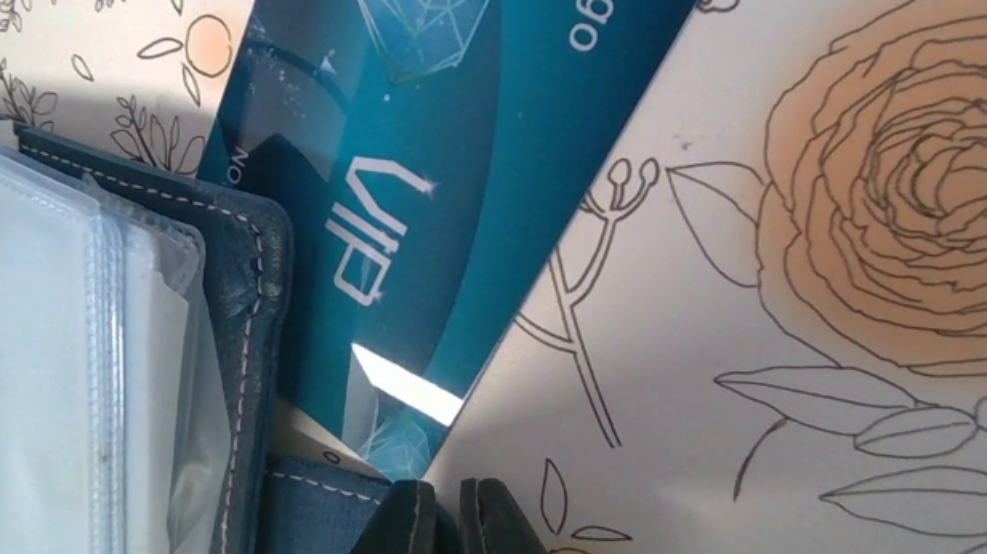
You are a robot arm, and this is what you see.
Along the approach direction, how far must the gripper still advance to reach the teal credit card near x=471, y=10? 0.017 metres.
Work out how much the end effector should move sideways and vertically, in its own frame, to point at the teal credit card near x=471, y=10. Right by 0.001 metres, then up by 0.064 metres.
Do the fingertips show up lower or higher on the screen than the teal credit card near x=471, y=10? Lower.
